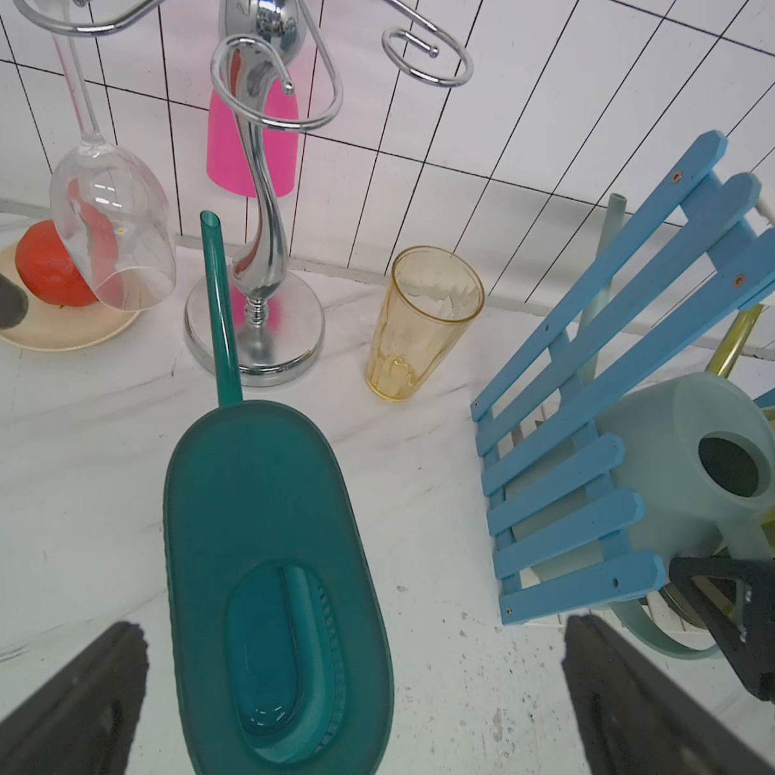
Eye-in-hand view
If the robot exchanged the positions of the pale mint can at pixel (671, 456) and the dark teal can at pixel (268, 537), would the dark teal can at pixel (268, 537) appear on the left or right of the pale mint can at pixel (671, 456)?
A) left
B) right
B
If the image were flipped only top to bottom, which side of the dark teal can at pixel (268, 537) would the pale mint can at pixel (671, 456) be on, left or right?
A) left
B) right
B
